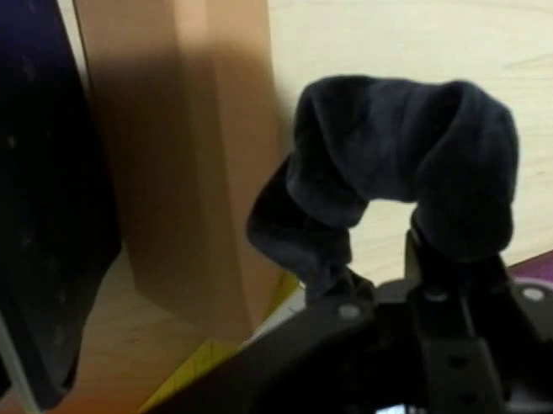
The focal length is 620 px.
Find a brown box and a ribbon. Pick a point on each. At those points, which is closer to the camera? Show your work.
Brown box: pixel (185, 116), depth ~ 20.6 cm
Ribbon: pixel (387, 132), depth ~ 13.4 cm
Comparison: 13.4 < 20.6
Closer to the camera: ribbon
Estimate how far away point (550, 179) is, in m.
0.32
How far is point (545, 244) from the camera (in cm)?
33.8
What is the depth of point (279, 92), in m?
0.27
